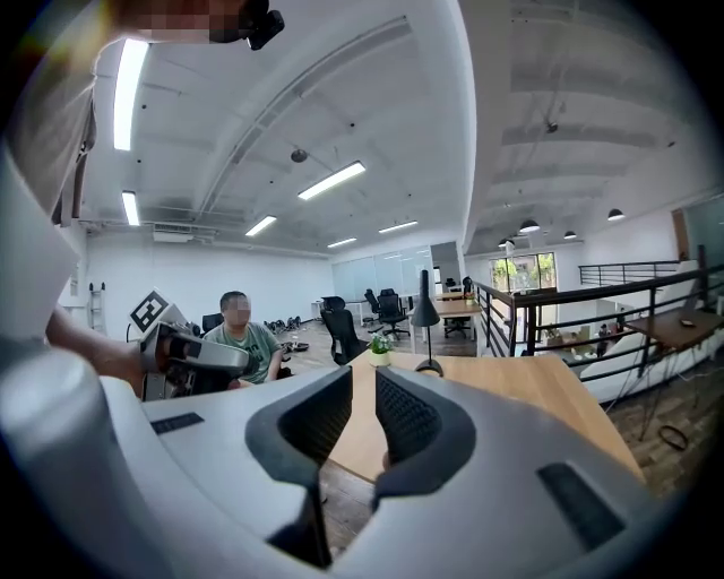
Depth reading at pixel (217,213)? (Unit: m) 3.36 metres
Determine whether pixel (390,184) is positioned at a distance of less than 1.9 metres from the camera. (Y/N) N
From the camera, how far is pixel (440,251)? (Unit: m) 5.42 metres
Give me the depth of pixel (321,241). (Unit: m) 6.60 metres
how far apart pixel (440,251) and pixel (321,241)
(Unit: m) 4.48 metres
